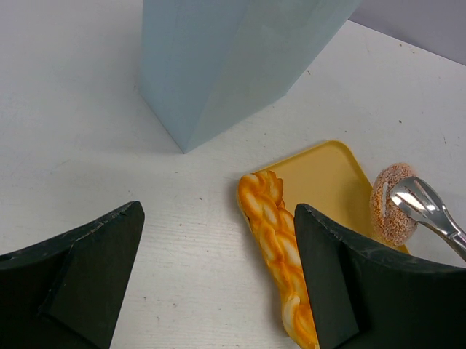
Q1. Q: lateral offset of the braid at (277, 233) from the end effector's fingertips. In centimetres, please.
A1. 6.6cm right to line up with the braid at (277, 233).

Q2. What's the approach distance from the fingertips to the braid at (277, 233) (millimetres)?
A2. Roughly 91mm ahead of the tips.

